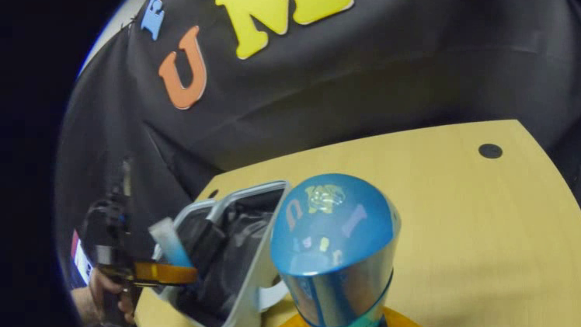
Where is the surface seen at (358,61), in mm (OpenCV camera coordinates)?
(157, -310, 605)

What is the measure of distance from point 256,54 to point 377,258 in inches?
29.59

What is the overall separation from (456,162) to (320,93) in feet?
1.371

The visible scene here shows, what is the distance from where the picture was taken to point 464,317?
0.581ft

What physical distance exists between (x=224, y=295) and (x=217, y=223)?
0.619 ft

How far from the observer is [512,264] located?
0.198 m

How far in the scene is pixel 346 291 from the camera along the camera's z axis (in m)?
0.060

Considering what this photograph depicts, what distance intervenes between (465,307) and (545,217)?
0.676 ft

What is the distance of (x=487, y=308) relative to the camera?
0.559 ft

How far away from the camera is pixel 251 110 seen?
793mm

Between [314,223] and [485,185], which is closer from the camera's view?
[314,223]

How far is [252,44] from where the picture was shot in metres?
0.677

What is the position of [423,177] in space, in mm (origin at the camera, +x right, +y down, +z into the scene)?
(239, 20, 419)

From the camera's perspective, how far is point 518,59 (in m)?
0.403

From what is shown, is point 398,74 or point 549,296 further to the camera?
point 398,74

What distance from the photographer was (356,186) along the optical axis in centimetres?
7.3

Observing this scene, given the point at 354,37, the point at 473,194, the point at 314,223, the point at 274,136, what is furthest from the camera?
the point at 274,136
